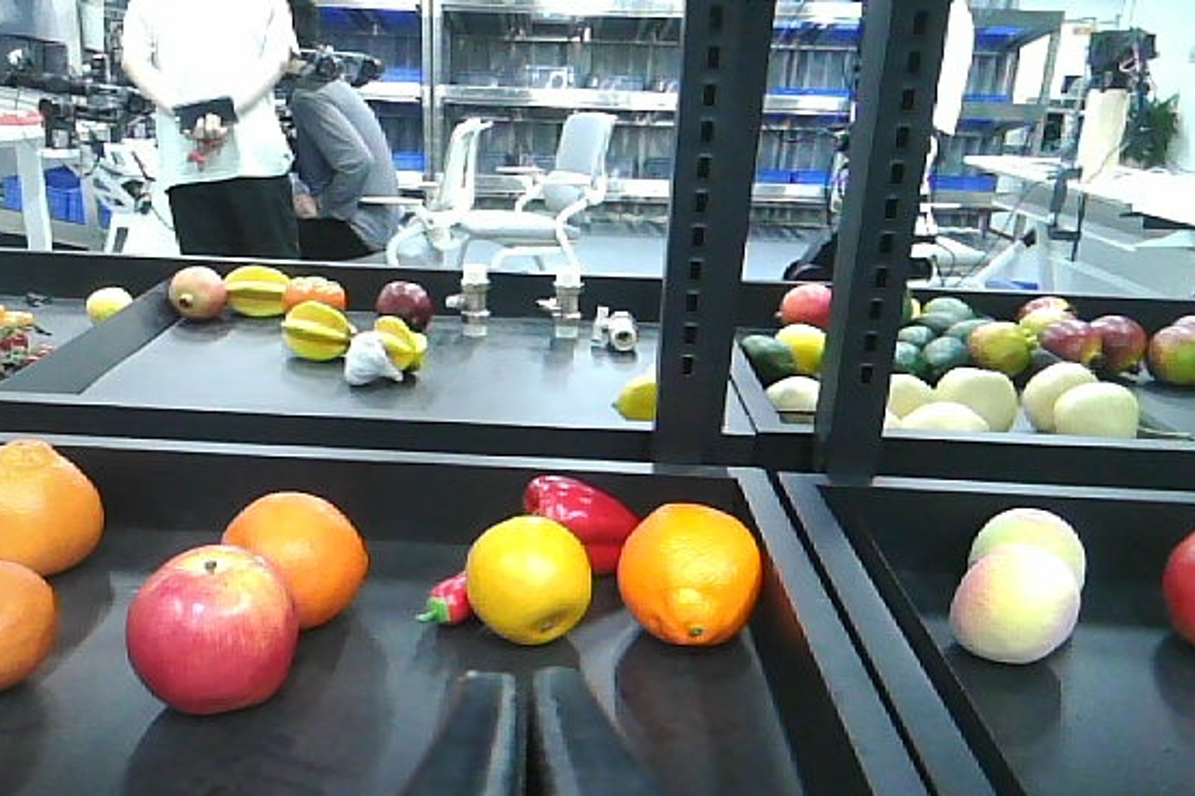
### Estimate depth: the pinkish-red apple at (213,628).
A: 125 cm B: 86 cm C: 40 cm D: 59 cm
D

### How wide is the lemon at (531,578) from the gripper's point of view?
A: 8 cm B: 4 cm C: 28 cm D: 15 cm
A

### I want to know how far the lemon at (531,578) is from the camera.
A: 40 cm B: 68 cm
B

